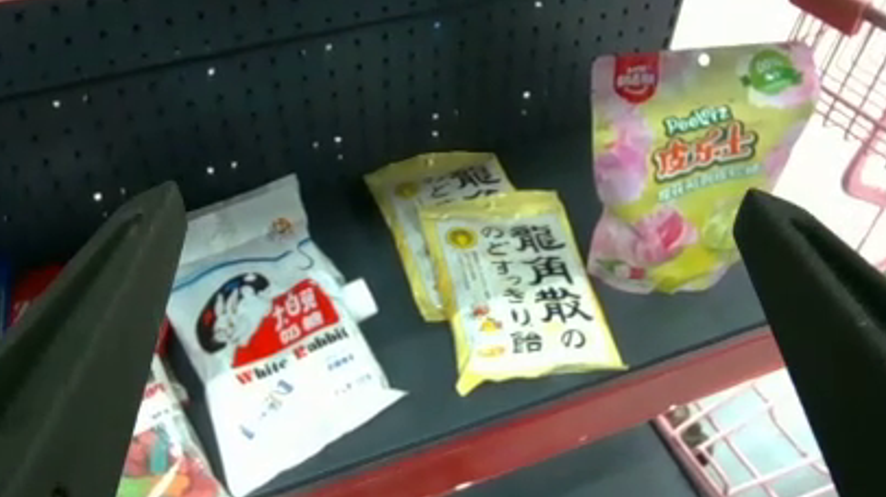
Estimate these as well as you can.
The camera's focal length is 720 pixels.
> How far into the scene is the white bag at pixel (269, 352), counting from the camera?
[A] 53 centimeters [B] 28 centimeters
[A] 53 centimeters
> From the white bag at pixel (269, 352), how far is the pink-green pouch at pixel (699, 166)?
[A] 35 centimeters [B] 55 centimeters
[A] 35 centimeters
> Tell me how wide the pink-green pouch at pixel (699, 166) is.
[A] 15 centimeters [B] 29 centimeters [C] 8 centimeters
[A] 15 centimeters
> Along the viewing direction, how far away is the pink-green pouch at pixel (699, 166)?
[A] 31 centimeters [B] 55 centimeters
[B] 55 centimeters
